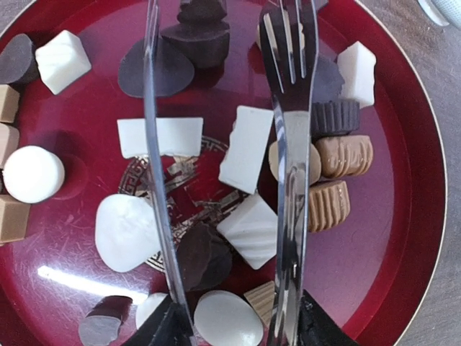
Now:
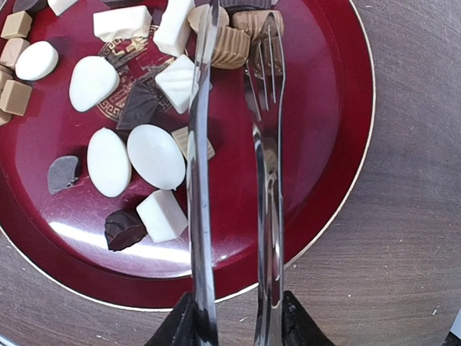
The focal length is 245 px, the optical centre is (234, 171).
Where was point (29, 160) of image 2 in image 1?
[44, 295]
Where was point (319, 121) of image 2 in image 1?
[389, 249]
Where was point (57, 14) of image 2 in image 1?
[55, 92]
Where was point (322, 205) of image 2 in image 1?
[386, 332]
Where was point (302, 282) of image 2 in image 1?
out of view
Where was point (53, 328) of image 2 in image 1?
out of view
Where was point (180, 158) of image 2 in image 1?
[260, 326]
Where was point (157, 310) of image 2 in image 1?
out of view
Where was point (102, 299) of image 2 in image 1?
out of view
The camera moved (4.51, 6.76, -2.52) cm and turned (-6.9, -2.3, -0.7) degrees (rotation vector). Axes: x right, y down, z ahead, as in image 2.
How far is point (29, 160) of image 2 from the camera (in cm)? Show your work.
Match in image 1: (44, 295)
Lens distortion: too large to triangulate
Estimated depth ≈ 13.9 cm
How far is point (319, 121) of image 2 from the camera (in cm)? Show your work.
Match in image 1: (389, 249)
Lens distortion: too large to triangulate
Estimated depth ≈ 15.2 cm
